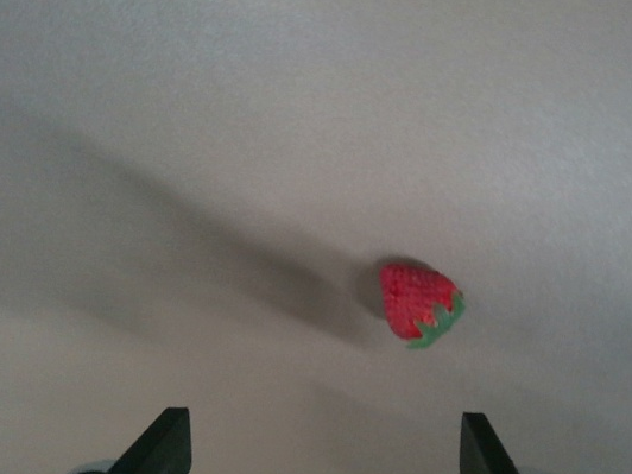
Q1. Could you tell me whether the small red strawberry would fit into a gap 2.6 centimeters wide? Return JSON.
A1. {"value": false}

Q2. Camera distance of the small red strawberry? Give it in centimeters. Return JSON.
A2. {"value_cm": 18.6}

